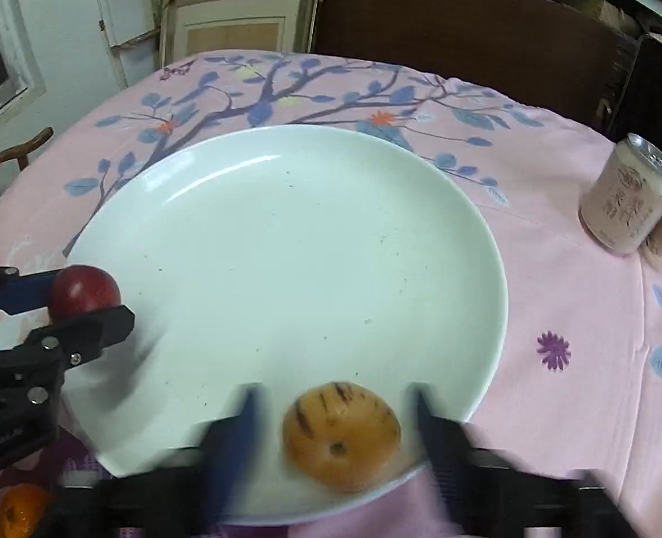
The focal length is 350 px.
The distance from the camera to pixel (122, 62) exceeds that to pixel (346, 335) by 81.3 centimeters.
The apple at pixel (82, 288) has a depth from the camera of 13.0 centimeters.
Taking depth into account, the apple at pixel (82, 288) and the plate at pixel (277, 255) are 11.5 centimeters apart.
